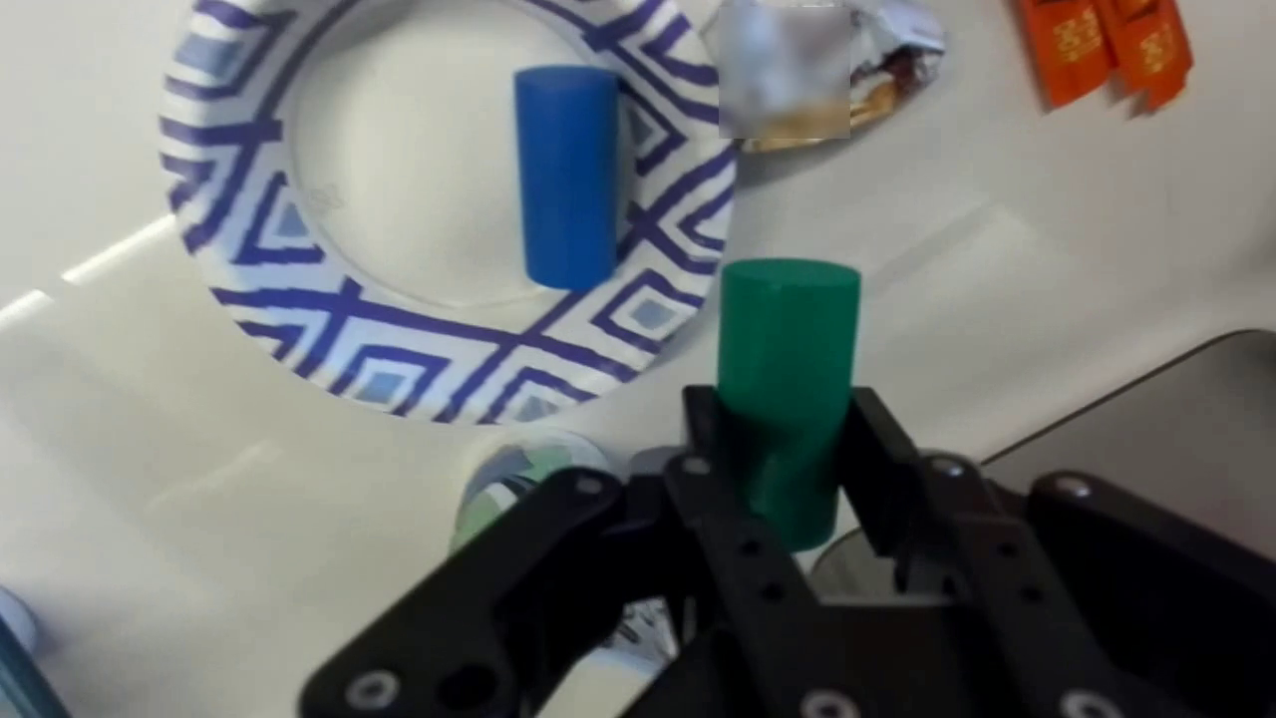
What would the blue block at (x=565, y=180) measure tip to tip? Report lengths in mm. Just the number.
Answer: 65
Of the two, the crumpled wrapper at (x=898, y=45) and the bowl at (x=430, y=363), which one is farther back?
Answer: bowl
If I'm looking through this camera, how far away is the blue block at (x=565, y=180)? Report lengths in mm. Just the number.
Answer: 209
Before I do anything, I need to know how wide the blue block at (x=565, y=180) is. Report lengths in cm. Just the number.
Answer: 2.8
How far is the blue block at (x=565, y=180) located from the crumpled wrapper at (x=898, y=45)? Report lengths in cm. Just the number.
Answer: 9.5
